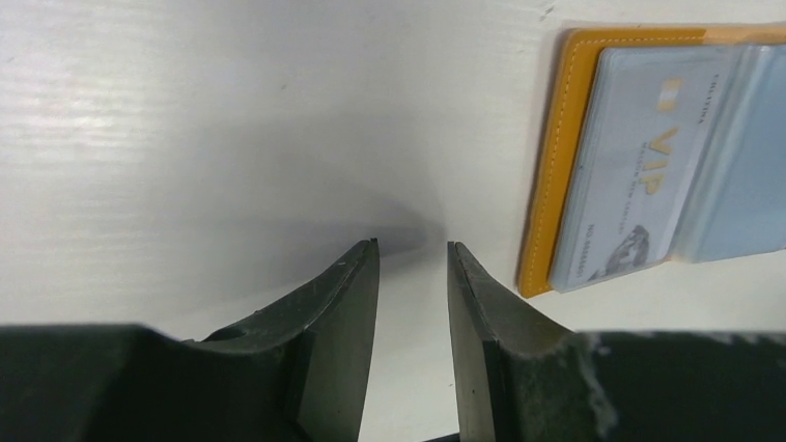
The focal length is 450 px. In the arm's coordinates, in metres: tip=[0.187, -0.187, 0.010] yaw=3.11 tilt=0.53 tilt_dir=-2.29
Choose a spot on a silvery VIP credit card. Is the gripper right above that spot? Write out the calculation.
Silvery VIP credit card: at (661, 84)
Where the gripper would land: (407, 238)
Error right in the picture ≈ 0.091 m
Error up in the picture ≈ 0.046 m
Picture right, in the arm's axes = (cos(yaw), sin(yaw)) = (cos(3.11), sin(3.11)) = (-1.000, 0.032)
Picture up, in the arm's axes = (-sin(yaw), cos(yaw)) = (-0.032, -1.000)
Move = error right × picture right + error up × picture up = 0.091 × (-1.000, 0.032) + 0.046 × (-0.032, -1.000) = (-0.092, -0.043) m
New position = tip + move = (0.187, -0.187) + (-0.092, -0.043) = (0.095, -0.230) m
Distance to move = √((-0.092)² + (-0.043)²) = 0.102 m
Lined up (within 0.02 m)? 0.102 ≥ 0.02, so no
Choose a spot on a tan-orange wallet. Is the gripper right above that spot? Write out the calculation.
Tan-orange wallet: at (587, 42)
Where the gripper would land: (407, 238)
Error right in the picture ≈ 0.059 m
Error up in the picture ≈ 0.062 m
Picture right, in the arm's axes = (cos(yaw), sin(yaw)) = (cos(3.11), sin(3.11)) = (-1.000, 0.032)
Picture up, in the arm's axes = (-sin(yaw), cos(yaw)) = (-0.032, -1.000)
Move = error right × picture right + error up × picture up = 0.059 × (-1.000, 0.032) + 0.062 × (-0.032, -1.000) = (-0.061, -0.060) m
New position = tip + move = (0.187, -0.187) + (-0.061, -0.060) = (0.126, -0.247) m
Distance to move = √((-0.061)² + (-0.060)²) = 0.086 m
Lined up (within 0.02 m)? 0.086 ≥ 0.02, so no
